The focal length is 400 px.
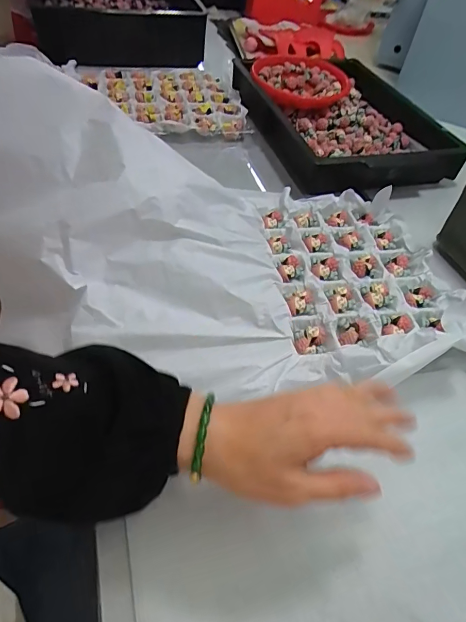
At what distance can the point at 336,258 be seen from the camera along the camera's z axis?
0.466 metres

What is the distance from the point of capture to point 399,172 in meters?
0.609

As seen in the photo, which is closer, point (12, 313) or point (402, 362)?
point (402, 362)

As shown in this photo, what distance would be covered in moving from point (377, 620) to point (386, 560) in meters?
0.038

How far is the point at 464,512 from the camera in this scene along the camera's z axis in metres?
0.316

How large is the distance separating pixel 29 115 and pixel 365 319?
18.37 inches

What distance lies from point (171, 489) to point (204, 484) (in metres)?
0.025

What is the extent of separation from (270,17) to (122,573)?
1.345 metres

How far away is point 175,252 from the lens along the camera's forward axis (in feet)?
1.304

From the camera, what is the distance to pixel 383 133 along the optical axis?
730 millimetres

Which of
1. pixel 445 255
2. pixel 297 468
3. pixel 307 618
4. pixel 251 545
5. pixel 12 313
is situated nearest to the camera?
pixel 297 468

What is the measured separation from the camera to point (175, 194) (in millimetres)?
400

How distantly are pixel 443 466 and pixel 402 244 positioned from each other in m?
0.271

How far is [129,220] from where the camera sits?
1.248 ft

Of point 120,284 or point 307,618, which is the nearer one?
point 307,618

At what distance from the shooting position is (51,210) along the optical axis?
0.394 m

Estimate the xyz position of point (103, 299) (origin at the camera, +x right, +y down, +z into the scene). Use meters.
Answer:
(-0.119, -0.010, 0.367)

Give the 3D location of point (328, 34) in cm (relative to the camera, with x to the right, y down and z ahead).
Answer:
(24.0, -69.2, 100.1)

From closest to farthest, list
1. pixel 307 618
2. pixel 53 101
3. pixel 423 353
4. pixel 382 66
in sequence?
pixel 307 618, pixel 423 353, pixel 53 101, pixel 382 66

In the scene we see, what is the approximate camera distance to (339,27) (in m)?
1.185

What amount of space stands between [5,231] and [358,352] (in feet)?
1.192

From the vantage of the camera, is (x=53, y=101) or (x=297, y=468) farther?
(x=53, y=101)

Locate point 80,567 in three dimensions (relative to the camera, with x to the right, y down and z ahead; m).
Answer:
(-0.155, 0.261, 0.407)
